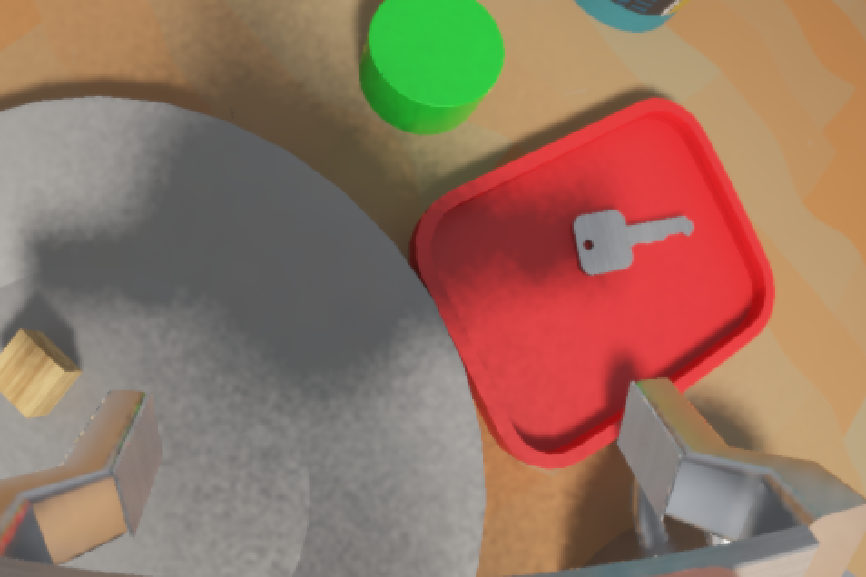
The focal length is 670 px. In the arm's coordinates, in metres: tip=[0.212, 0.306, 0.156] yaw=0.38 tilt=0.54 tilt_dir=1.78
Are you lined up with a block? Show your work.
Block: at (33, 372)
Spot straight below the gripper: (364, 409)
Error right in the image ≈ -0.098 m
Error up in the image ≈ 0.009 m
Image right, in the arm's axes = (cos(yaw), sin(yaw)) = (cos(0.38), sin(0.38)) = (0.929, 0.371)
Image up, in the arm's axes = (-sin(yaw), cos(yaw)) = (-0.371, 0.929)
Move = error right × image right + error up × image up = -0.098 × (0.929, 0.371) + 0.009 × (-0.371, 0.929) = (-0.094, -0.028) m
Goal = tip + move = (0.212, 0.306) + (-0.094, -0.028) = (0.118, 0.278) m
Distance to move = √((-0.094)² + (-0.028)²) = 0.098 m
Lined up (within 0.02 m)? 0.098 ≥ 0.02, so no
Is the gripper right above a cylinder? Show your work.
Cylinder: at (429, 58)
Spot straight below the gripper: (364, 409)
Error right in the image ≈ 0.020 m
Error up in the image ≈ 0.106 m
Image right, in the arm's axes = (cos(yaw), sin(yaw)) = (cos(0.38), sin(0.38)) = (0.929, 0.371)
Image up, in the arm's axes = (-sin(yaw), cos(yaw)) = (-0.371, 0.929)
Move = error right × image right + error up × image up = 0.020 × (0.929, 0.371) + 0.106 × (-0.371, 0.929) = (-0.021, 0.106) m
Goal = tip + move = (0.212, 0.306) + (-0.021, 0.106) = (0.191, 0.412) m
Distance to move = √((-0.021)² + 0.106²) = 0.108 m
Lined up (within 0.02 m)? 0.108 ≥ 0.02, so no
